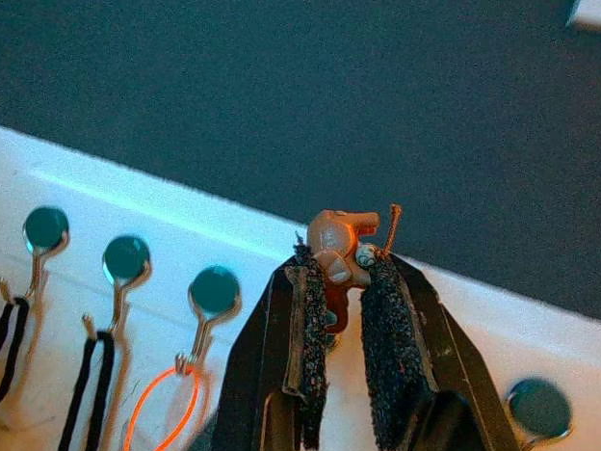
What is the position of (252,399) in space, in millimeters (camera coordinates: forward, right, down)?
(68, -8, 30)

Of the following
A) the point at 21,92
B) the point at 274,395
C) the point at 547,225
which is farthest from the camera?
the point at 21,92

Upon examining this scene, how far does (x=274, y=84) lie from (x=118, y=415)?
5.76 inches

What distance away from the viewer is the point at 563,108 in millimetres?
143

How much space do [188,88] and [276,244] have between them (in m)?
0.077

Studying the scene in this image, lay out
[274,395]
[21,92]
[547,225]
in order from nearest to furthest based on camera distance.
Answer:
[274,395], [547,225], [21,92]

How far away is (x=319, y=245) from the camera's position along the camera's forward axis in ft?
0.349

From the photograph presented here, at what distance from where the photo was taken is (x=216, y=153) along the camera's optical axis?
0.527 ft

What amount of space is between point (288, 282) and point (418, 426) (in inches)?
1.54

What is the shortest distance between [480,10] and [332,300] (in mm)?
127

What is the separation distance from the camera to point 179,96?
0.165 meters

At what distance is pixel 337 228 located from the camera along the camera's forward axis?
0.352ft

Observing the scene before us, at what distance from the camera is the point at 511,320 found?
0.140 metres

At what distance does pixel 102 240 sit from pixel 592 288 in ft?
0.613

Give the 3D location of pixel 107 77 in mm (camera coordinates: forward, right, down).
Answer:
(170, -84, -65)

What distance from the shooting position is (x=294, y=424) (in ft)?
0.232

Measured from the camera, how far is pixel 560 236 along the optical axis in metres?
0.141

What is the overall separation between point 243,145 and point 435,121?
7.7 centimetres

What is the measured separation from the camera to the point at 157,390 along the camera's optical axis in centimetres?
15.5

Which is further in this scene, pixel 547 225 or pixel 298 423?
pixel 547 225

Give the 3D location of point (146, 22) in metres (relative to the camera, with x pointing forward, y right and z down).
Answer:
(0.168, -0.067, -0.088)

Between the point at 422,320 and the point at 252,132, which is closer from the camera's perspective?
the point at 422,320

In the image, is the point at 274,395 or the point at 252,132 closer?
the point at 274,395
